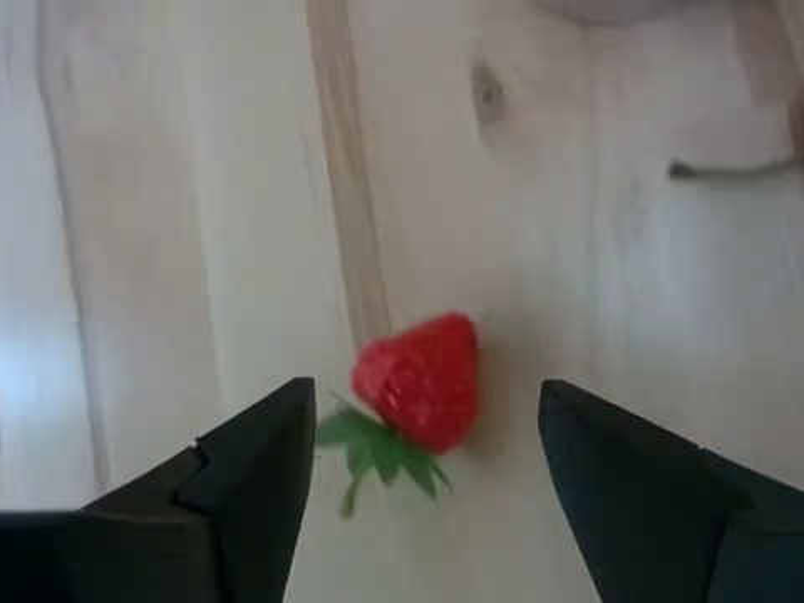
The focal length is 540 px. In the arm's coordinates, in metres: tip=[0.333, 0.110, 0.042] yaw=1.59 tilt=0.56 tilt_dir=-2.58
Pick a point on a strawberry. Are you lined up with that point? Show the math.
Strawberry: at (417, 367)
Where the gripper would land: (441, 398)
Gap right in the image ≈ -0.005 m
Gap up in the image ≈ 0.007 m
Image right, in the arm's axes = (cos(yaw), sin(yaw)) = (cos(1.59), sin(1.59)) = (-0.019, 1.000)
Image up, in the arm's axes = (-sin(yaw), cos(yaw)) = (-1.000, -0.019)
Move = gap right · image right + gap up · image up = -0.005 · (-0.019, 1.000) + 0.007 · (-1.000, -0.019) = (-0.007, -0.005) m
Goal = tip + move = (0.333, 0.110) + (-0.007, -0.005) = (0.326, 0.105) m
Length of the move = √((-0.007)² + (-0.005)²) = 0.009 m
Lined up (within 0.02 m)? 0.009 < 0.02, so yes
